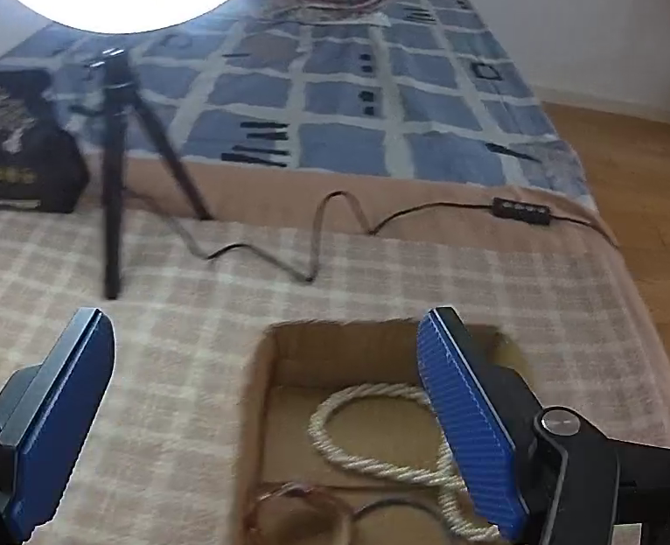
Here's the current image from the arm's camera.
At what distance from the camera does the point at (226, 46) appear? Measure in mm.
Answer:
882 mm
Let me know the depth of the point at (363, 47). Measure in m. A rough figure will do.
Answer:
0.94 m
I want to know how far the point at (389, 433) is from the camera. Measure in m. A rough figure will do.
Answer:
0.35 m
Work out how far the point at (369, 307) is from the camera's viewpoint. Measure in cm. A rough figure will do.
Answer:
44 cm
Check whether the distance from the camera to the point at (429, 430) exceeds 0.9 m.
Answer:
No
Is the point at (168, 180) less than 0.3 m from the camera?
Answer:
No
